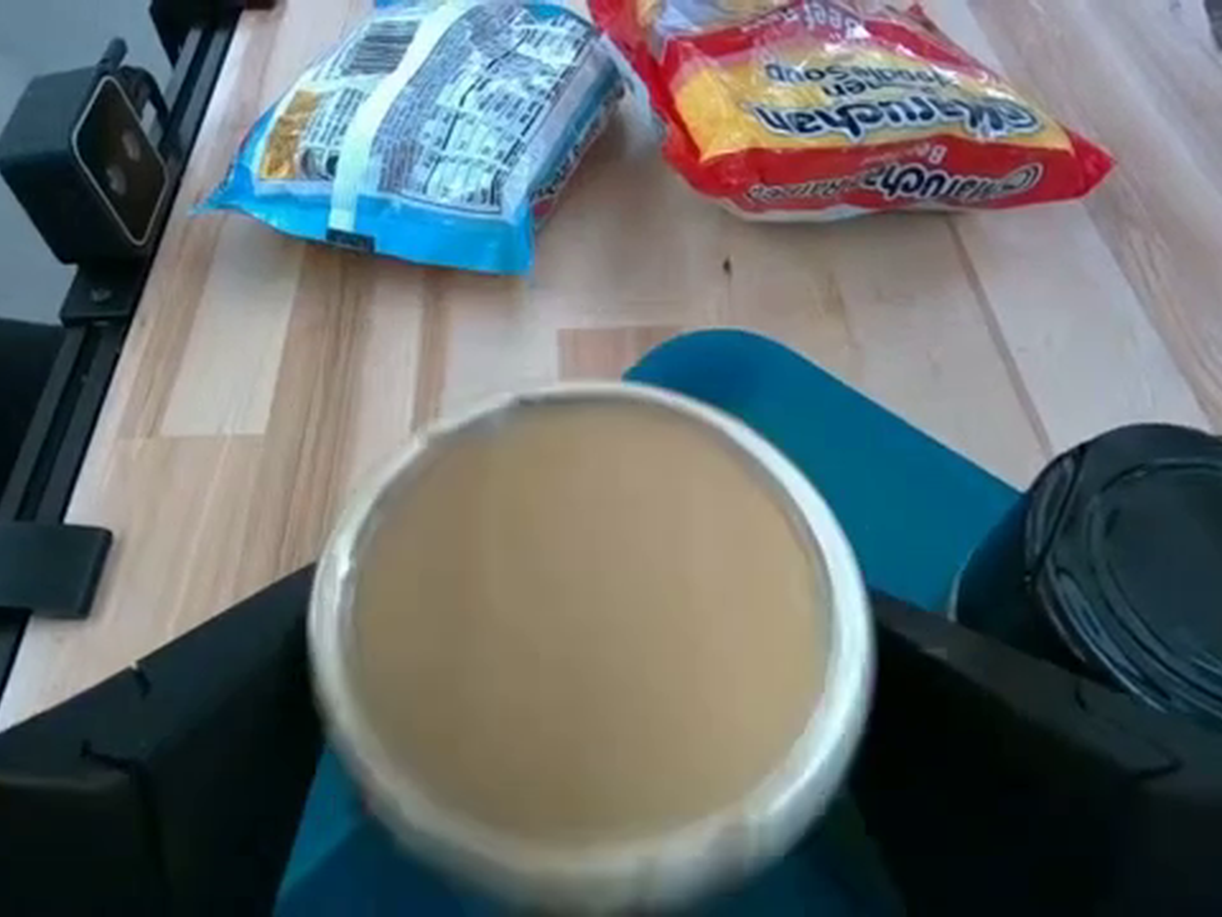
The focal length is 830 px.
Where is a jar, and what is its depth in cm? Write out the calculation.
Pixel: (591, 612)
Opposite edges: (343, 761), (846, 540)
Apparent size = sqrt((846 - 343)**2 + (761 - 540)**2) = 549 px
Actual size ~ 5.5 cm
Depth = focal length * actual size / apparent size = 830 * 5.5 / 549 = 8.3 cm
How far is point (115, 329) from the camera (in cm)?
27.5
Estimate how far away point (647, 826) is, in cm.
7.3
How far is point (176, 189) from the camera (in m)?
0.316
